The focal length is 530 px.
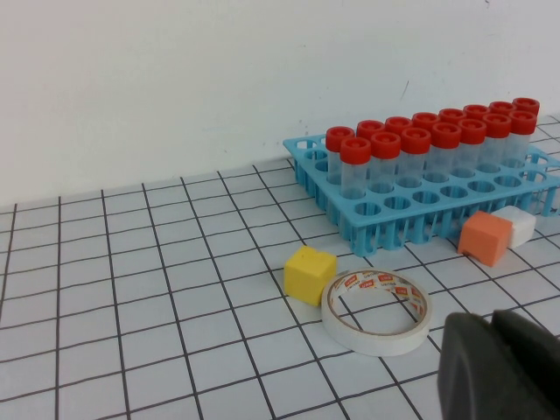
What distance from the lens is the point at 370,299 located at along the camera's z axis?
1.576ft

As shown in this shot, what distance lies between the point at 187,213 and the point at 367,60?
0.302m

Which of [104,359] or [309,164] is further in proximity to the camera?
[309,164]

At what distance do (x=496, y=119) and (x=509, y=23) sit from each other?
25.0cm

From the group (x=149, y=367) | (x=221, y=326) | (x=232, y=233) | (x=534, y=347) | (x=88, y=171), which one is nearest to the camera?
(x=534, y=347)

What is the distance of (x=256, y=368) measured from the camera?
0.412m

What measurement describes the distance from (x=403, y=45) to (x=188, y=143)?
30.2 cm

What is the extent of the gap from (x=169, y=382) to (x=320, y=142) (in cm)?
35.4

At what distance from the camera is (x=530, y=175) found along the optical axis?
58.4 cm

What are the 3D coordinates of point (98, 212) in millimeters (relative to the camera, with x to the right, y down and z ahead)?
(-207, -4, 604)

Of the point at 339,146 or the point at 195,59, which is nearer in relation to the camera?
the point at 339,146

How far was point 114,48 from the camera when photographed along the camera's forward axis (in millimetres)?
571

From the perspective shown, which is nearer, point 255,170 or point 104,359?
point 104,359

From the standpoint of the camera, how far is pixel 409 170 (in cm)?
54.8

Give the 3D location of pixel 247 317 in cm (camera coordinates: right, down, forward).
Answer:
(-3.0, 8.8, 46.1)

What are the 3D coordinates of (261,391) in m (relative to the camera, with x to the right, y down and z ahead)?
(-0.015, 0.130, 0.395)

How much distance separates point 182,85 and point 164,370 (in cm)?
34.0

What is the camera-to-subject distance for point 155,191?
645mm

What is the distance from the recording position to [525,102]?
0.602m

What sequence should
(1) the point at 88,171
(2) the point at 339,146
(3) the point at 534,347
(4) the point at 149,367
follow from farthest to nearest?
1. (1) the point at 88,171
2. (2) the point at 339,146
3. (4) the point at 149,367
4. (3) the point at 534,347

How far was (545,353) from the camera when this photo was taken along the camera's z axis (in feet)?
0.303

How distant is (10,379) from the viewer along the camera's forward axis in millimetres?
403

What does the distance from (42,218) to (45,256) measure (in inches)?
2.99
